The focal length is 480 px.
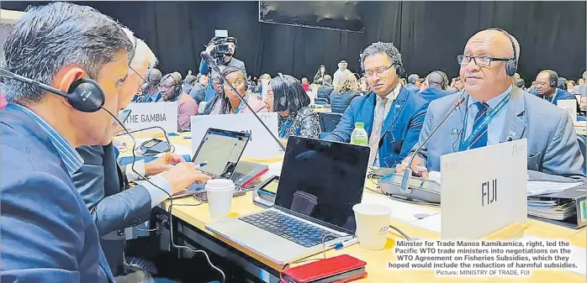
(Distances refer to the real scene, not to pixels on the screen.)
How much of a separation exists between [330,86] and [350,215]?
7.08 metres

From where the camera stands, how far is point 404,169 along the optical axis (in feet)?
5.26

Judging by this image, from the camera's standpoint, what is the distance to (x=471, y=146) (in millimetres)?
1865

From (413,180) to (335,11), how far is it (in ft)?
8.11

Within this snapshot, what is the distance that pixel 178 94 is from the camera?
3854mm

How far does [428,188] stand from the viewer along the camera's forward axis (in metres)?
1.35

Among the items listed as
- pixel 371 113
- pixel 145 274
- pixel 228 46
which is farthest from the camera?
pixel 228 46

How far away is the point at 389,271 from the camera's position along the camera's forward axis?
3.01 ft

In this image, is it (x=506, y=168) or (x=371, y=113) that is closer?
(x=506, y=168)

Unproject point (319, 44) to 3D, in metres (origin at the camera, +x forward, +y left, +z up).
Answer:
(9.96, -0.55, 2.02)

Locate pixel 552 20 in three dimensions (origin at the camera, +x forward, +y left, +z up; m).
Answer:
(7.74, -4.21, 1.97)

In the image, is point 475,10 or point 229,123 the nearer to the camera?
point 229,123

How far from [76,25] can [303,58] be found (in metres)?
9.41

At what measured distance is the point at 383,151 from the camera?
237cm

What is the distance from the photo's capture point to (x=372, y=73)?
244 cm

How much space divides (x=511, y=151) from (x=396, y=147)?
4.01 feet

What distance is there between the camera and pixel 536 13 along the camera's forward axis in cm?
787

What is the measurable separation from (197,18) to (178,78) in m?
4.82

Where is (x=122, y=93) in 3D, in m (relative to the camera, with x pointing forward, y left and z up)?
(0.91, 0.33, 0.09)

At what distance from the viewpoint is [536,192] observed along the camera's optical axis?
1302 millimetres

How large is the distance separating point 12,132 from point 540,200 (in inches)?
48.1

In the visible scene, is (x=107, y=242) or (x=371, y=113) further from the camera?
(x=371, y=113)

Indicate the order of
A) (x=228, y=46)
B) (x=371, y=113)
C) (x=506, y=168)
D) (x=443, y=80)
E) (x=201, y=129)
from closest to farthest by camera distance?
(x=506, y=168)
(x=201, y=129)
(x=371, y=113)
(x=228, y=46)
(x=443, y=80)
